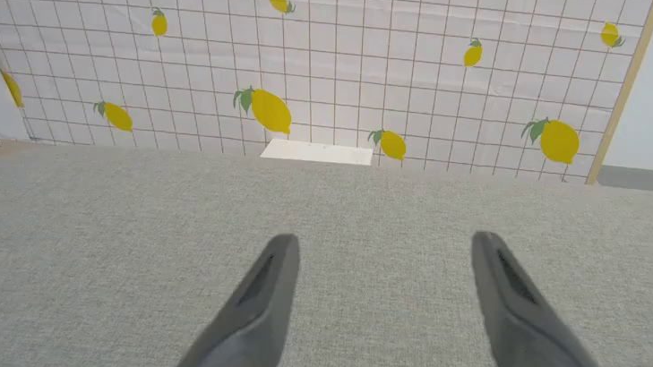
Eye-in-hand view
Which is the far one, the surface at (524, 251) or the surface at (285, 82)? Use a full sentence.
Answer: Between the surface at (524, 251) and the surface at (285, 82), the more distant from the lens is the surface at (285, 82).
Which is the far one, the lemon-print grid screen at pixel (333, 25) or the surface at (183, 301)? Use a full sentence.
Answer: Between the lemon-print grid screen at pixel (333, 25) and the surface at (183, 301), the more distant from the lens is the lemon-print grid screen at pixel (333, 25).
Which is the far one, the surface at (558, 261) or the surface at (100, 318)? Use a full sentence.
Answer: Between the surface at (558, 261) and the surface at (100, 318), the more distant from the lens is the surface at (558, 261).
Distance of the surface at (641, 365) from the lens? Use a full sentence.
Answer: The estimated depth of the surface at (641, 365) from the camera is 20.4 centimeters.
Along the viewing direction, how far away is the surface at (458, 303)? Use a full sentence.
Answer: The estimated depth of the surface at (458, 303) from the camera is 24.4 centimeters.
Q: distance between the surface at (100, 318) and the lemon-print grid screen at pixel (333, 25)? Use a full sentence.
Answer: distance from the surface at (100, 318) to the lemon-print grid screen at pixel (333, 25) is roughly 69.3 centimeters
